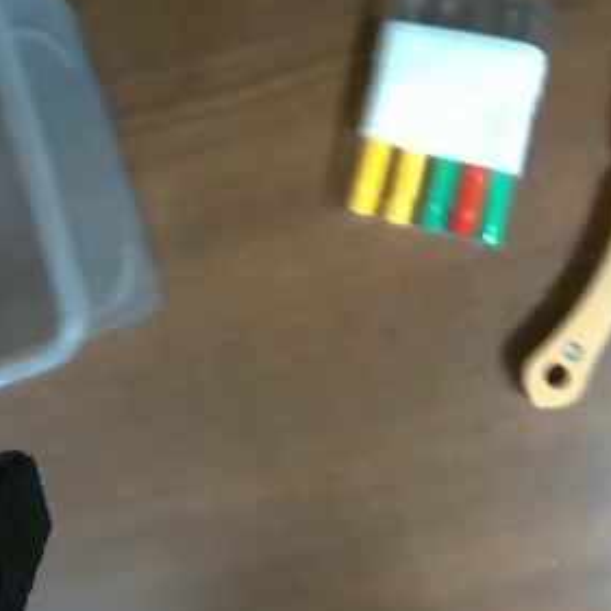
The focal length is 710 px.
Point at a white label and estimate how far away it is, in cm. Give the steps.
Position in the image: (457, 79)
Edge pixels: (375, 75), (534, 112)
Size in pixels = √((534 − 375)² + (112 − 75)²) = 163 px
True size ≈ 7.0 cm
Depth = focal length × true size ÷ size in pixels = 710 × 7.0 ÷ 163 = 30.5 cm
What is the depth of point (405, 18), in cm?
30.9
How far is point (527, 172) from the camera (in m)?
0.324
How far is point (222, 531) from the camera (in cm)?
33.7
